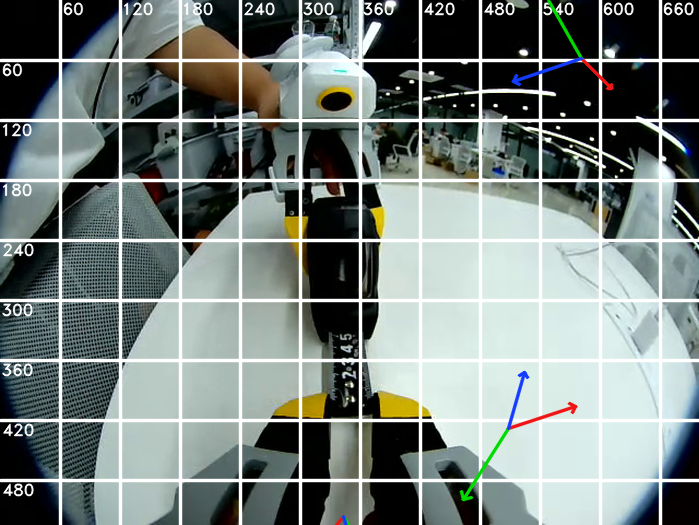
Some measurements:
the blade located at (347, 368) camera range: 12.8 cm
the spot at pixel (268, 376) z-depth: 13.4 cm
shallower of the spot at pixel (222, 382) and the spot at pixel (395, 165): the spot at pixel (222, 382)
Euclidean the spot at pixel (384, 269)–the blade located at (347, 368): 12.1 cm
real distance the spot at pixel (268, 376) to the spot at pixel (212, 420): 5.0 cm
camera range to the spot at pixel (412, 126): 422.8 cm
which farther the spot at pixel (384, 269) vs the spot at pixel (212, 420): the spot at pixel (384, 269)
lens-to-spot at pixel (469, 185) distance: 299.6 cm
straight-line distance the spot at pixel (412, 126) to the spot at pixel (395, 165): 173.1 cm
